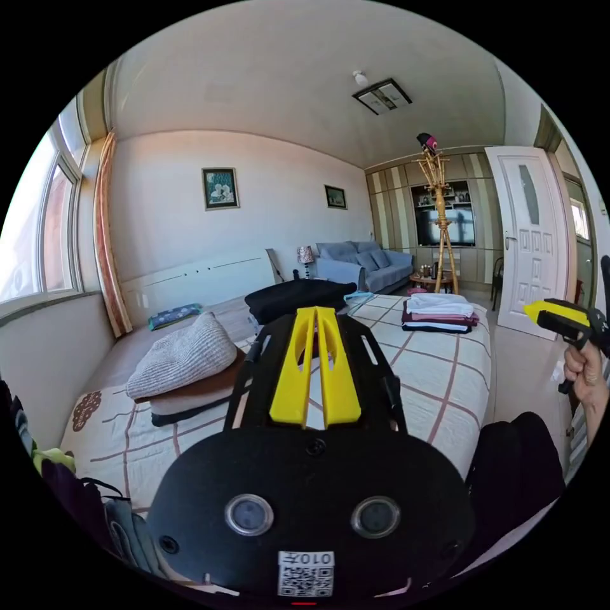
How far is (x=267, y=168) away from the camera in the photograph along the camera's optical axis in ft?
6.91

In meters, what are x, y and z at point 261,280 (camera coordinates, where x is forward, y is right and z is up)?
(2.281, -0.604, 0.406)

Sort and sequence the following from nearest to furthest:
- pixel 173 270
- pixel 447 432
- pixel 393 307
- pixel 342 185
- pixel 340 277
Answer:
pixel 447 432
pixel 393 307
pixel 173 270
pixel 340 277
pixel 342 185

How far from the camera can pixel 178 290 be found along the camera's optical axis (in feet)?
5.61

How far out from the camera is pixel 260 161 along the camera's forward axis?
2025 millimetres

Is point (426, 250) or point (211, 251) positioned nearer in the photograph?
point (211, 251)

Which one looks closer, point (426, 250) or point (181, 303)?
point (181, 303)

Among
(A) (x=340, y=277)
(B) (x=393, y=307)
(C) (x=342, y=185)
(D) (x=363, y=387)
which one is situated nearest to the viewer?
(D) (x=363, y=387)

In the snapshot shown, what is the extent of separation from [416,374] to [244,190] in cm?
265.0

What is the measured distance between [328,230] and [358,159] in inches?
77.76

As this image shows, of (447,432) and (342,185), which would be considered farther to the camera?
(342,185)

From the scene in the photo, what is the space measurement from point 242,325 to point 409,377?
989 millimetres

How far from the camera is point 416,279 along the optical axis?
2245 mm

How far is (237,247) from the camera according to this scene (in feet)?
6.83

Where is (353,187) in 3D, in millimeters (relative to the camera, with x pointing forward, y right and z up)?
(3206, 988, 2639)

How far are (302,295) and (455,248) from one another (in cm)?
371.1

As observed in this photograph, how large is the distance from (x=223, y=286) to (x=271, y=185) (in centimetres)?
161.5

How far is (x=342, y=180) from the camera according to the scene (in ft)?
9.82

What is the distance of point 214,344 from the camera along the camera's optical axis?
43.1cm

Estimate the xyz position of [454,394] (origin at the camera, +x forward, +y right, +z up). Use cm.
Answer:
(33.5, 38.0, -21.5)

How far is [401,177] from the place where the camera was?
9.309 feet

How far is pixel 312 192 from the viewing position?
2.63 m

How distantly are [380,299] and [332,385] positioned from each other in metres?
1.17
